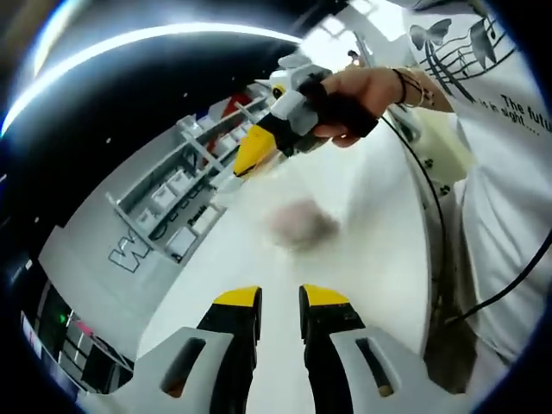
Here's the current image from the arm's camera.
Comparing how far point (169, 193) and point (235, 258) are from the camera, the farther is point (169, 193).
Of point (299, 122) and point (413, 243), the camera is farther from point (299, 122).
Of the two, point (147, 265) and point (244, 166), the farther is point (147, 265).
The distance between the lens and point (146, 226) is 73.6 inches.
